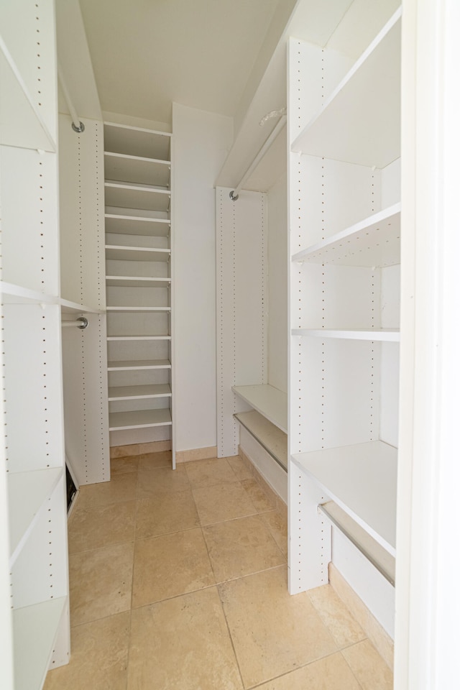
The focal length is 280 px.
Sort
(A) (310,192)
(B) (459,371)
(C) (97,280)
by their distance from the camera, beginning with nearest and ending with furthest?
(B) (459,371) → (A) (310,192) → (C) (97,280)

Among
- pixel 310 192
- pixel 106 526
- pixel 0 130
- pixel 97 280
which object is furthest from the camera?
pixel 97 280

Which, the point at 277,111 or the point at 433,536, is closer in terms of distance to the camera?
the point at 433,536

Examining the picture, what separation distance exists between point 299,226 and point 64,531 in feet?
4.44

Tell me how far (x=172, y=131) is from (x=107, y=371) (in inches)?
73.5

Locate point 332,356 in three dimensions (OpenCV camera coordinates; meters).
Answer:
(0.42, 0.05, 1.13)

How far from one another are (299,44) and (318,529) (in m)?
1.87

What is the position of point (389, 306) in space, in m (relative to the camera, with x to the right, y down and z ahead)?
(0.66, -0.16, 1.15)

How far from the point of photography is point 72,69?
1475mm

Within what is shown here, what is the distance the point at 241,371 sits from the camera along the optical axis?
228 cm

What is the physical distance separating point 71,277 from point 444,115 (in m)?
2.02

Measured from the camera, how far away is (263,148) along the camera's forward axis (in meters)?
1.56

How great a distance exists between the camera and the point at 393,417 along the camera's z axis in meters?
1.12

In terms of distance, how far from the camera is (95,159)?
6.16ft

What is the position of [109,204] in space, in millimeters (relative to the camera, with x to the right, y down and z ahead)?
(-962, -1123, 2211)

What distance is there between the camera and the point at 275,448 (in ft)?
5.07

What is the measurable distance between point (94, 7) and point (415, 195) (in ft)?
6.71

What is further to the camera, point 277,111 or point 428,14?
point 277,111

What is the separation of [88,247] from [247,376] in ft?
4.94

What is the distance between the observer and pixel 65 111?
181 cm

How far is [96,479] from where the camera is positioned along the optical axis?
6.42 feet

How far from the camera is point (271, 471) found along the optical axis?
1.78 m

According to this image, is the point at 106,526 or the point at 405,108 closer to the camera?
the point at 405,108
